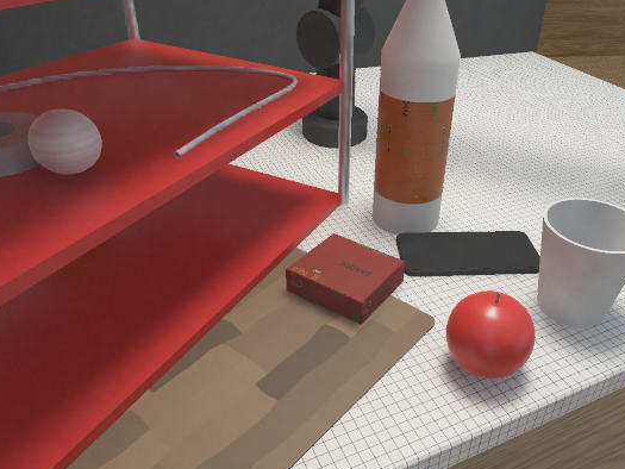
Camera distance of point [310, 205]? [cm] Answer in JSON.
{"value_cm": 63.3}

Camera distance of the cup at [581, 269]? [cm] Answer in JSON.
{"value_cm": 43.3}

Camera distance of the ball at [64, 141]? [cm] Answer in JSON.
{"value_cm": 37.6}

Camera distance of the box at [345, 277]? [cm] Answer in JSON.
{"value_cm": 49.6}

Camera distance of point [200, 320]? [cm] Answer in JSON.
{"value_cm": 47.6}

Camera distance of point [189, 223]? [cm] Answer in JSON.
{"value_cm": 60.4}

